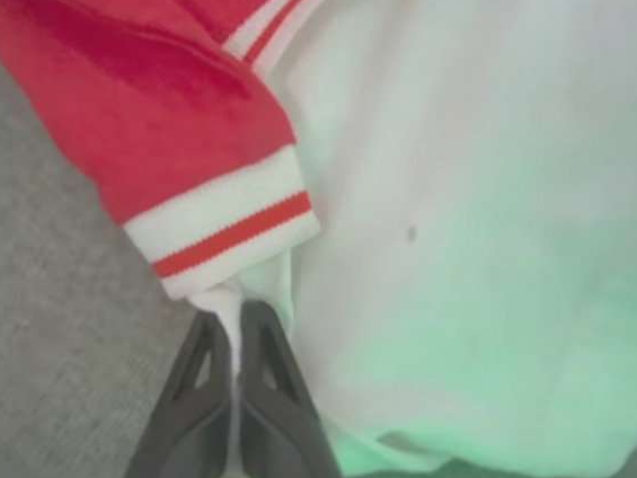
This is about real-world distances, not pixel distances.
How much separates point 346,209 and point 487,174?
1.05 inches

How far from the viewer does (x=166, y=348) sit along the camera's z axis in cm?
11.6

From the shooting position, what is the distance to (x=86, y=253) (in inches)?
4.59

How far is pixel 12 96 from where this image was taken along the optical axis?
0.118 metres

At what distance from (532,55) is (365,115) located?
0.033m

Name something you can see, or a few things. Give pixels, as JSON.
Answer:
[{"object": "striped band", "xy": [230, 227]}]

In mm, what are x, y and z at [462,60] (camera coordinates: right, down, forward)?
(28, -35, 113)

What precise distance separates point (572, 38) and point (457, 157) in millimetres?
31

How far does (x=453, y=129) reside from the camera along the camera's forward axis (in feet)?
0.366

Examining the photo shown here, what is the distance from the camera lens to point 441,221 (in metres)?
0.110

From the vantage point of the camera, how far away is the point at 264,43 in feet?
0.360

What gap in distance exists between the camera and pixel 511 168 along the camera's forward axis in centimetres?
11.1

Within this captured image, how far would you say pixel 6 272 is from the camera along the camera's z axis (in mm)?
116

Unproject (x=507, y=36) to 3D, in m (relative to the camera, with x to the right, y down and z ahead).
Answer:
(0.036, -0.039, 0.113)

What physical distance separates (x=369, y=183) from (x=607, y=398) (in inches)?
2.24
